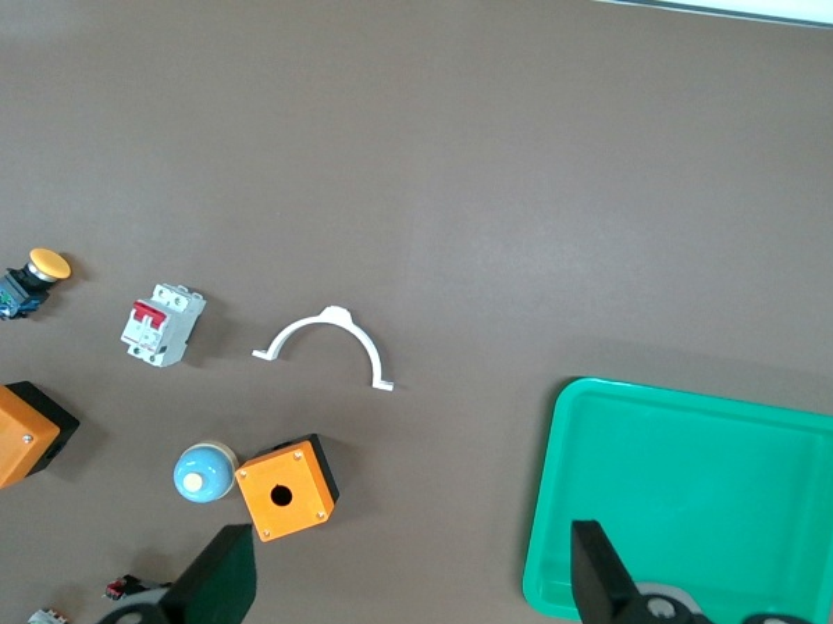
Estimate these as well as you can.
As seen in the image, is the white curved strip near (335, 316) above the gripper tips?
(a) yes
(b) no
a
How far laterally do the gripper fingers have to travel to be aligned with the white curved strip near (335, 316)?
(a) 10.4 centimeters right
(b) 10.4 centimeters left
b
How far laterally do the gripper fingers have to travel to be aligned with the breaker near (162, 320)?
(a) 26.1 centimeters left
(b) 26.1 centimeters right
a
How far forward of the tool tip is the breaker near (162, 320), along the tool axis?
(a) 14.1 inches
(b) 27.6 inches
a
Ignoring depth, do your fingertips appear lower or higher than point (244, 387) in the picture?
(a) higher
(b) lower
b
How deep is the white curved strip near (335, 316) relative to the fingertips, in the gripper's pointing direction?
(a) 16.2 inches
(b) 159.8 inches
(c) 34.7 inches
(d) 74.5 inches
a
